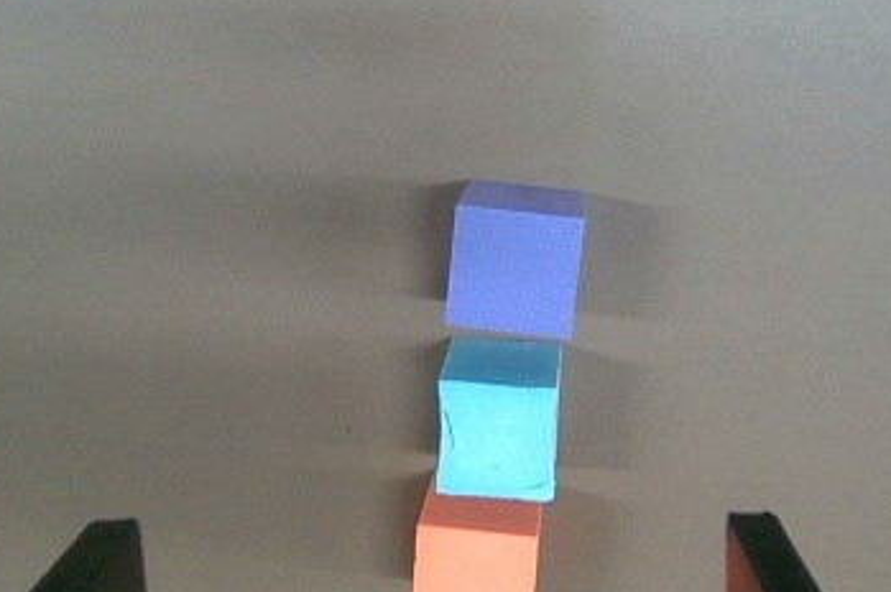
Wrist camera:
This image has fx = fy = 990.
Ignoring left and right, is the blue block at <522, 233> up or down from the orange block at <476, 544> in the picture?
Answer: up
Quick check: is the blue block at <522, 233> too wide for fingers that open to 3 centimetres?
Answer: yes
